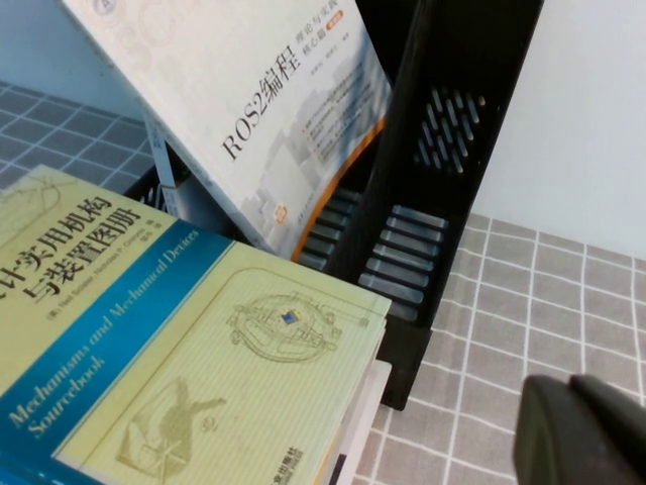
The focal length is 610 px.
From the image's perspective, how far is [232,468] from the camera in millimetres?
288

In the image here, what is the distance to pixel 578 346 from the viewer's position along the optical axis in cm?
53.5

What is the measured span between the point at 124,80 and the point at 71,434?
0.17m

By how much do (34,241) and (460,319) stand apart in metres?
0.34

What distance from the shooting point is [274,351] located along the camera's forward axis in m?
0.34

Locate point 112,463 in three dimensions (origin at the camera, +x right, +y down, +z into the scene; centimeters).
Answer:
(-9.6, 9.5, 28.5)

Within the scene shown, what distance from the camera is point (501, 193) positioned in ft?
2.07

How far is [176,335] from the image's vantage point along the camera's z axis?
1.115 feet

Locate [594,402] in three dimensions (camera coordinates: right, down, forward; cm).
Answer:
(4.5, 2.4, 10.2)

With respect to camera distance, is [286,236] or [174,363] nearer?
[174,363]

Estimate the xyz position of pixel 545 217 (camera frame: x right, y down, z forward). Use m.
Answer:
(0.230, -0.040, 0.632)

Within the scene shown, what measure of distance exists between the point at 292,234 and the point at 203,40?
150mm

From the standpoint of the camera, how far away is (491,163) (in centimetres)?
61.3

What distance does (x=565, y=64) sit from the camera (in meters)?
0.53

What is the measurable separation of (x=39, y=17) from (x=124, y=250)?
469 mm

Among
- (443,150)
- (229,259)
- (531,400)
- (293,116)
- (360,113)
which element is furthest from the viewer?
(443,150)

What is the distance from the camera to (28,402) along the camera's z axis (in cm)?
30.1

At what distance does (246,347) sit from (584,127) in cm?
39.6

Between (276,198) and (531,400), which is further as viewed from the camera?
(276,198)

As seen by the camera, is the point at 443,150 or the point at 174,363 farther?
the point at 443,150

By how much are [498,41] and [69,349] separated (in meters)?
0.41

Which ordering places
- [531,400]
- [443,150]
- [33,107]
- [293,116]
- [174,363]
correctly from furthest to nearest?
[33,107]
[443,150]
[293,116]
[174,363]
[531,400]

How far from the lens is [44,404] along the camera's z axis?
0.990 ft
